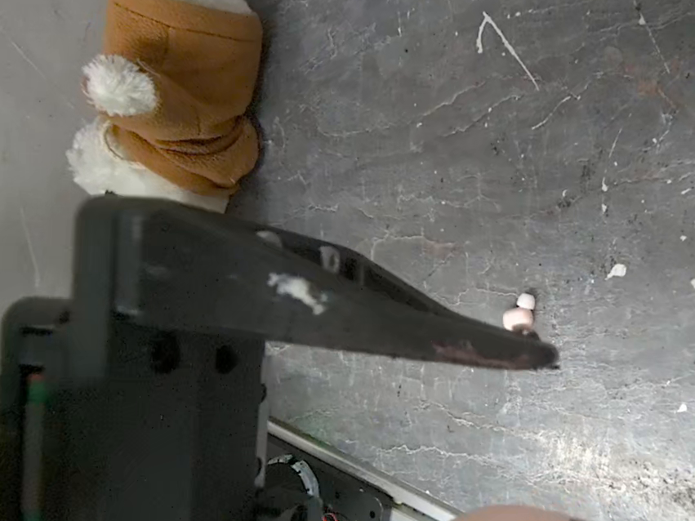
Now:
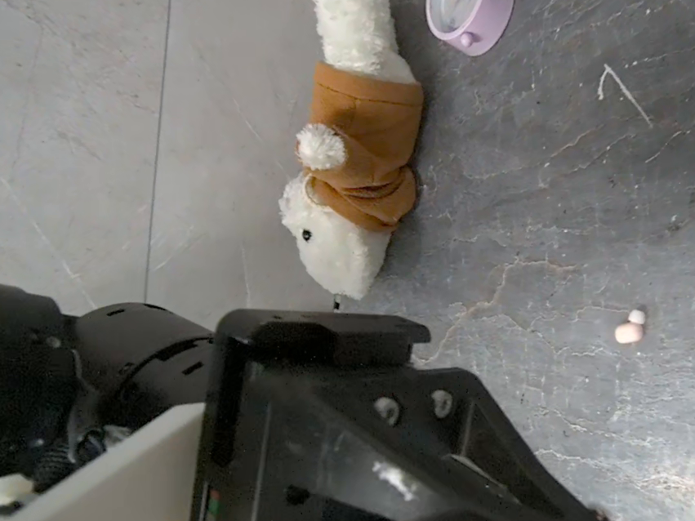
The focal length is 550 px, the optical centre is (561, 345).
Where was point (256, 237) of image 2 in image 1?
[42, 196]
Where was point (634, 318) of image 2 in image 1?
[523, 302]
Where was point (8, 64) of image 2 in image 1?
out of view
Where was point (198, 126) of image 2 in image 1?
out of view
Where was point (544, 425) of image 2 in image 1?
[424, 419]
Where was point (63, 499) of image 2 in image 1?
moved
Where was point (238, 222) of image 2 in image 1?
[12, 177]
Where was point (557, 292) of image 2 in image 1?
[434, 272]
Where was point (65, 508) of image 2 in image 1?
moved
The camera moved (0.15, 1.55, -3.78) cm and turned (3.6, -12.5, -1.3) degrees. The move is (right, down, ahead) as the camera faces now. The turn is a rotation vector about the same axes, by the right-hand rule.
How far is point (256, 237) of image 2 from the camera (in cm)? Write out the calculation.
Match in image 1: (42, 196)
Lens distortion: small, but non-square pixels can throw off triangulation
Depth by eye ≈ 67.3 cm
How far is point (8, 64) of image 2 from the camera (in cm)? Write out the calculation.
Match in image 1: out of view, so can't triangulate
Depth by eye ≈ 48.4 cm
